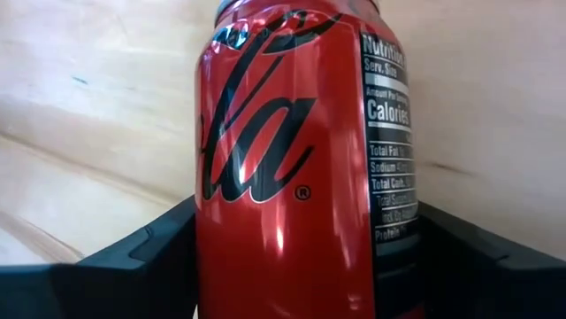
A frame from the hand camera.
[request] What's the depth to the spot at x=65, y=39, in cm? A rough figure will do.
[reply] 17 cm
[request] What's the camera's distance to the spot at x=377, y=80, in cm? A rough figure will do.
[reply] 6 cm
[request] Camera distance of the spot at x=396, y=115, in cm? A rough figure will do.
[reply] 6 cm
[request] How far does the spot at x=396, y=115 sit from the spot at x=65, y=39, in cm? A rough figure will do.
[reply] 20 cm
